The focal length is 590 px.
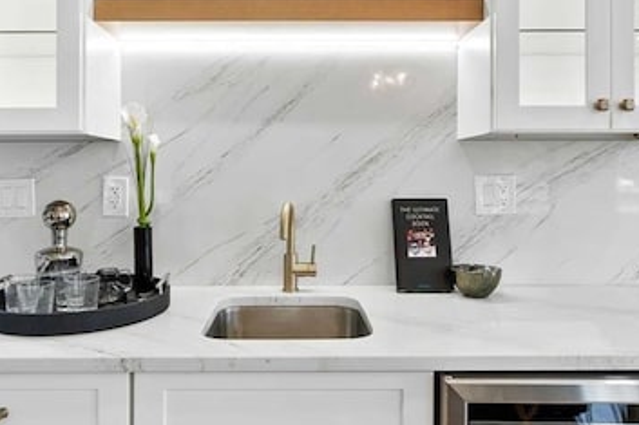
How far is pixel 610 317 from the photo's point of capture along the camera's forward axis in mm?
1616

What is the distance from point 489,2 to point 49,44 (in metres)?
1.23

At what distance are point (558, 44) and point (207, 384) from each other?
4.24 ft

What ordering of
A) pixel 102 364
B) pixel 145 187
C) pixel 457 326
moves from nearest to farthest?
1. pixel 102 364
2. pixel 457 326
3. pixel 145 187

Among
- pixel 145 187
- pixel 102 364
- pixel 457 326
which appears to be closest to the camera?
pixel 102 364

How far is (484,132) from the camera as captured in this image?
1.74 meters

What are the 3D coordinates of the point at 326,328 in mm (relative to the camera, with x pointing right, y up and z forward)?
(21, -363, 1890)

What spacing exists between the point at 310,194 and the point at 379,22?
23.8 inches

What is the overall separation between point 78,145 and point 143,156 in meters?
0.24

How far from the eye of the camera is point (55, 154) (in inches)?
76.3

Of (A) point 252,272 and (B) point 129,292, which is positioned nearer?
(B) point 129,292

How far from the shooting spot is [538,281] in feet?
6.65

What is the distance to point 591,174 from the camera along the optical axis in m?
2.02

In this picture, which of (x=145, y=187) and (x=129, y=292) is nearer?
(x=129, y=292)

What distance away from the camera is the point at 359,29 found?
1.83 meters

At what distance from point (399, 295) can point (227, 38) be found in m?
1.01

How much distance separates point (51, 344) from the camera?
1350 millimetres

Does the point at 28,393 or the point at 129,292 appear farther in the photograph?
the point at 129,292

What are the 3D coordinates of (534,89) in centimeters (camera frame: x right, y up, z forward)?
(60, 35, 166)

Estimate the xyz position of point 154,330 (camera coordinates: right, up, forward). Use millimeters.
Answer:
(-411, -291, 1476)

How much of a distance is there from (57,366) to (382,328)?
765mm

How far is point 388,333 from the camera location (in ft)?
4.81

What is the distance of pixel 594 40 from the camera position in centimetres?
164
